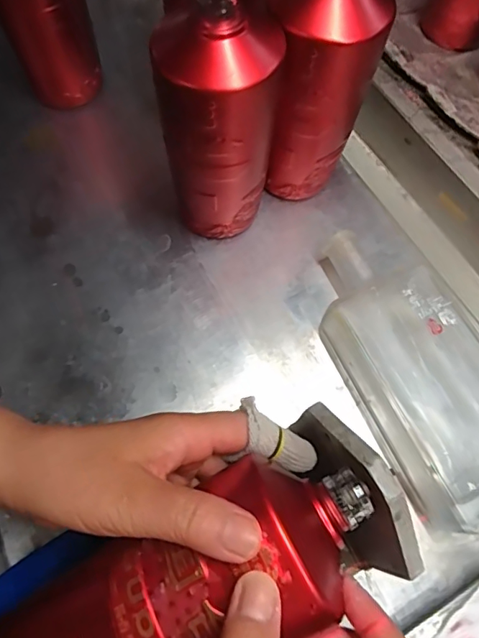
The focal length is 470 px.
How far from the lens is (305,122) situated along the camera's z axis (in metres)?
0.345

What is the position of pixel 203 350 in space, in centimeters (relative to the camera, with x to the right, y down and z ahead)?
(-3.1, 2.3, 38.9)

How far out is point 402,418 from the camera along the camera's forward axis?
331 mm

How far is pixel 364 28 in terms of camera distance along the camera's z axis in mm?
277

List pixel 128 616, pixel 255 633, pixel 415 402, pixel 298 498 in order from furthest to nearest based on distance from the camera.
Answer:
pixel 415 402 > pixel 298 498 > pixel 128 616 > pixel 255 633

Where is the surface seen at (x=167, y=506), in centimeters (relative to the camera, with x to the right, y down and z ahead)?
(-3.1, 7.7, 20.6)

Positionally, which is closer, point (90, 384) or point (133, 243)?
point (90, 384)

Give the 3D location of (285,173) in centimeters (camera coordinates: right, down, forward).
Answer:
(3.9, -13.0, 39.8)

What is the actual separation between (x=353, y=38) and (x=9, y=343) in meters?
0.342

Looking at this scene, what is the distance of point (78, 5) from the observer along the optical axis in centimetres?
38.9

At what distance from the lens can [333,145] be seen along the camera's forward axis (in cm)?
37.8

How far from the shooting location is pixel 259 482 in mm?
236

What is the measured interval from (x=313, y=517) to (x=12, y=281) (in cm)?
31.4

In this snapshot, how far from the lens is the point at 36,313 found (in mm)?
394

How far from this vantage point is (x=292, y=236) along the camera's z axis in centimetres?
43.3

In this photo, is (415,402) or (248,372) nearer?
(415,402)

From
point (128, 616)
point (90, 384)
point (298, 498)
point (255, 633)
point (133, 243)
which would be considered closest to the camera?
point (255, 633)

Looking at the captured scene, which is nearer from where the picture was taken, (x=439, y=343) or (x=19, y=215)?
(x=439, y=343)

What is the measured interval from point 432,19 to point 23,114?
0.454 m

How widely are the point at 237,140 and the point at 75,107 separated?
278 millimetres

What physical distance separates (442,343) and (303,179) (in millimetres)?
179

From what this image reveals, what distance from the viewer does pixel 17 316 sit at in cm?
39.2

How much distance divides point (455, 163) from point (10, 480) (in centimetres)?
41.4
